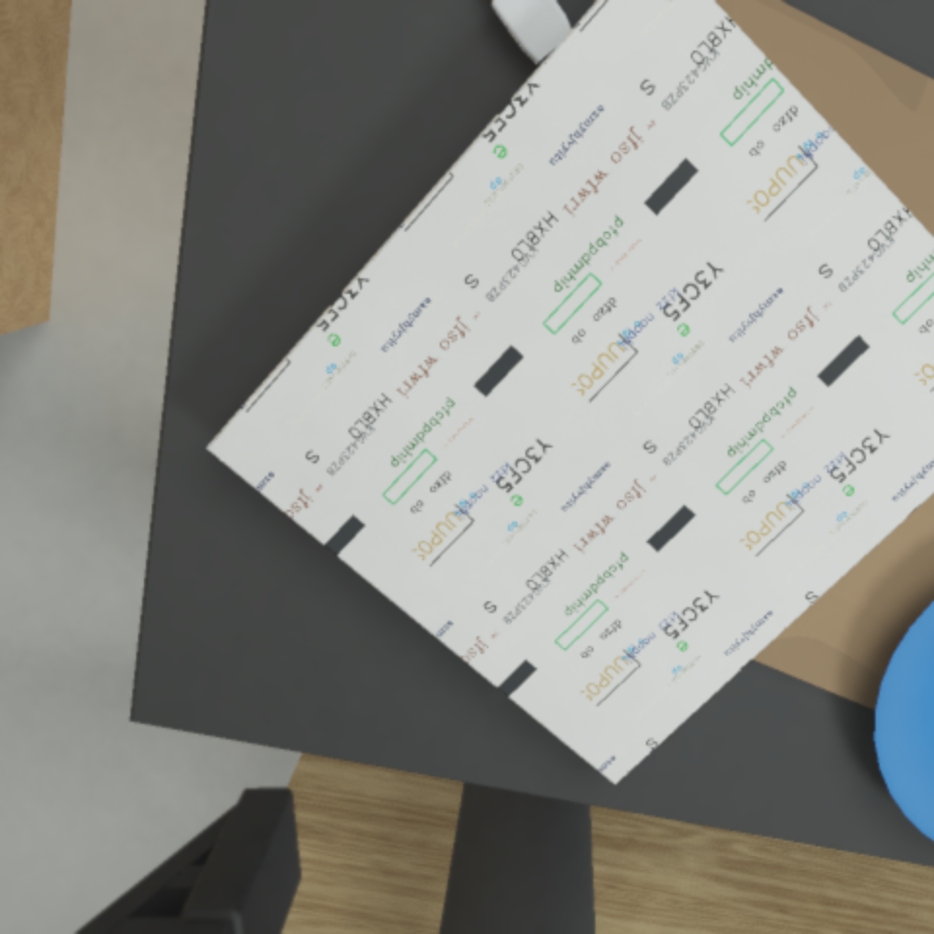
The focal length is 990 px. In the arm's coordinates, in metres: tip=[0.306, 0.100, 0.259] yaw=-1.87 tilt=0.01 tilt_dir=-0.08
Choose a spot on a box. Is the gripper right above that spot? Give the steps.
Box: at (635, 382)
Going straight down, the gripper lands at: (595, 401)
Error right in the image ≈ 0.014 m
Error up in the image ≈ 0.006 m
Image right, in the arm's axes = (cos(yaw), sin(yaw)) = (cos(-1.87), sin(-1.87)) = (-0.295, -0.956)
Image up, in the arm's axes = (-sin(yaw), cos(yaw)) = (0.956, -0.295)
Move = error right × image right + error up × image up = 0.014 × (-0.295, -0.956) + 0.006 × (0.956, -0.295) = (0.002, -0.015) m
Goal = tip + move = (0.306, 0.100) + (0.002, -0.015) = (0.308, 0.085) m
Length of the move = √(0.002² + (-0.015)²) = 0.015 m
Lined up (within 0.02 m)? 0.015 < 0.02, so yes
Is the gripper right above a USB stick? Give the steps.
USB stick: at (534, 26)
Going straight down, the gripper lands at: (595, 401)
Error right in the image ≈ -0.019 m
Error up in the image ≈ 0.118 m
Image right, in the arm's axes = (cos(yaw), sin(yaw)) = (cos(-1.87), sin(-1.87)) = (-0.295, -0.956)
Image up, in the arm's axes = (-sin(yaw), cos(yaw)) = (0.956, -0.295)
Move = error right × image right + error up × image up = -0.019 × (-0.295, -0.956) + 0.118 × (0.956, -0.295) = (0.118, -0.017) m
Goal = tip + move = (0.306, 0.100) + (0.118, -0.017) = (0.424, 0.083) m
Length of the move = √(0.118² + (-0.017)²) = 0.119 m
Lined up (within 0.02 m)? 0.119 ≥ 0.02, so no
